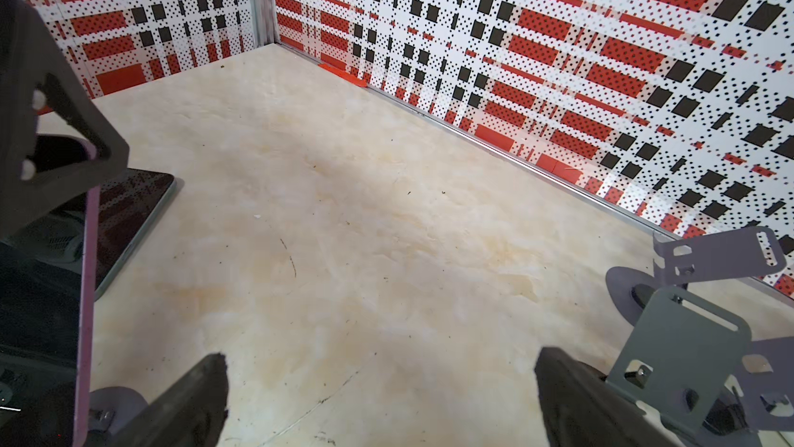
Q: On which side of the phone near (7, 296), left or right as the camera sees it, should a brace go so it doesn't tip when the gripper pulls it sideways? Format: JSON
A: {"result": "right"}
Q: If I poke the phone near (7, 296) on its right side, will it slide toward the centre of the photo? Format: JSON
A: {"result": "no"}
